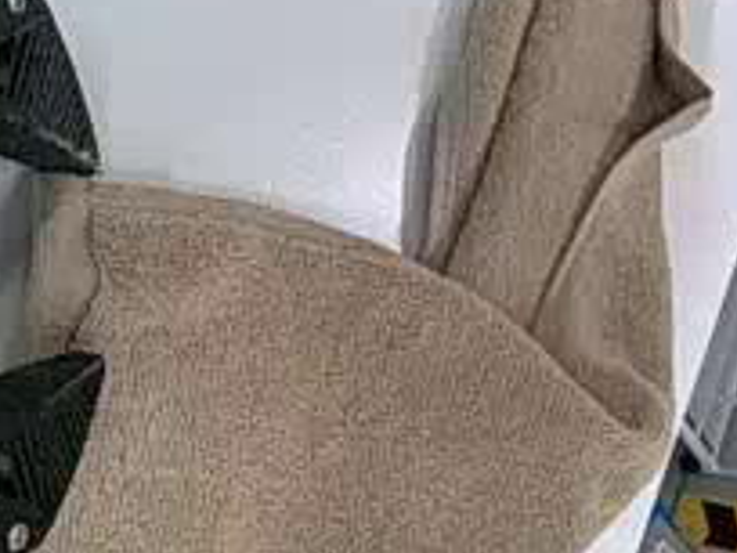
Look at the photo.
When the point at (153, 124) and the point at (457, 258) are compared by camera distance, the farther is the point at (457, 258).
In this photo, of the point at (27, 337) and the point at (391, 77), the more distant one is the point at (391, 77).
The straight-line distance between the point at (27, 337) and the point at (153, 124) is 6.5 cm.
